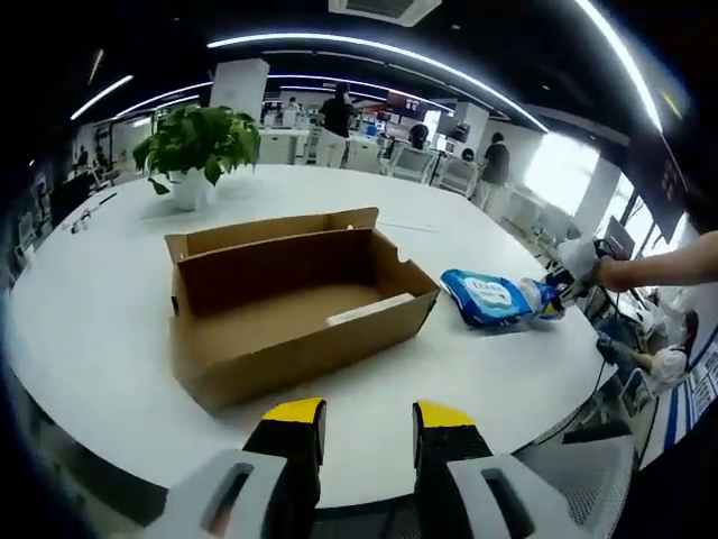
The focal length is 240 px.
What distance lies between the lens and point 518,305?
15.07 inches

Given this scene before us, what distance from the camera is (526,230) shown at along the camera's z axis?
3.38 m

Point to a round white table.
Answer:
(90, 326)

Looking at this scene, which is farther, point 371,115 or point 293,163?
point 371,115

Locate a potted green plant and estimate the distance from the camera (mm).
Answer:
(195, 148), 350 mm

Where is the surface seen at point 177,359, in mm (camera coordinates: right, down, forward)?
(-153, 54, 137)

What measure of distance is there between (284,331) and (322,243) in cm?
13.2

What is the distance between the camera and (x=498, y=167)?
2412mm

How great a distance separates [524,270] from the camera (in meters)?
0.63

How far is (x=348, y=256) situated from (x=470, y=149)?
2.97 meters

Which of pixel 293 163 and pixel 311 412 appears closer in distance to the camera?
pixel 311 412

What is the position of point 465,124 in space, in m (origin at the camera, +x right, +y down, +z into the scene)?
(1.391, -2.450, 2.601)

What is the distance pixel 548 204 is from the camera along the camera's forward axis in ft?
9.68

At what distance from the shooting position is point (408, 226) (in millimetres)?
627

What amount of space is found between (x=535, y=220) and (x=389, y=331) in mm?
4243

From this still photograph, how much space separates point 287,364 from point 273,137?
3137mm

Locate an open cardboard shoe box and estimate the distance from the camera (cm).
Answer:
(294,301), 32.7 cm

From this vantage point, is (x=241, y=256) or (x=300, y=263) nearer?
(x=241, y=256)

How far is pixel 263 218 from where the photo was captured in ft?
1.65

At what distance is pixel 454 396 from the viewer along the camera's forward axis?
265 millimetres
